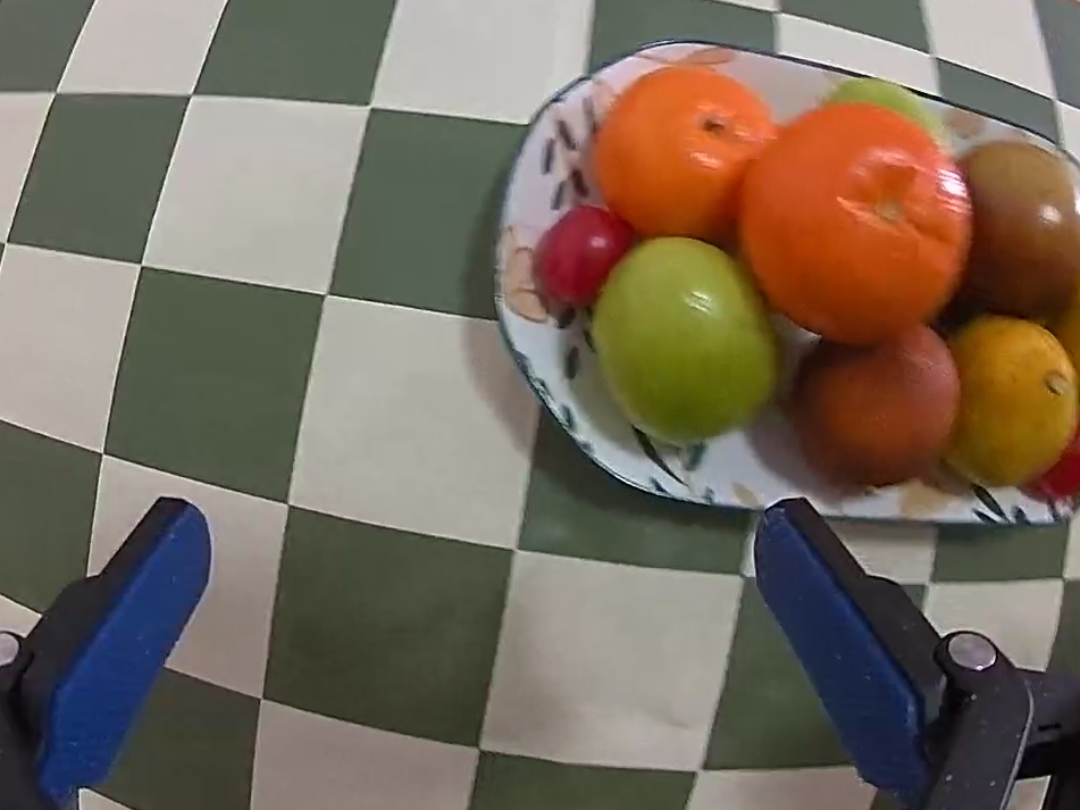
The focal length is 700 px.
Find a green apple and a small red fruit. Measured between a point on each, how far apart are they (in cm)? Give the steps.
Green apple: at (685, 342), depth ~ 17.3 cm
Small red fruit: at (584, 253), depth ~ 20.6 cm
Gap in the image plane ~ 3.3 cm
Depth gap = 20.6 - 17.3 = 3.3 cm
Distance = sqrt(gap in the image plane**2 + depth gap**2) = sqrt(3.3**2 + 3.3**2) = 4.7 cm
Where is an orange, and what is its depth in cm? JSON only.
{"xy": [683, 167], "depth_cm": 19.0}
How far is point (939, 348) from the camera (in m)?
0.170
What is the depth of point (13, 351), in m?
0.248
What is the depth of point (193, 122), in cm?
26.4
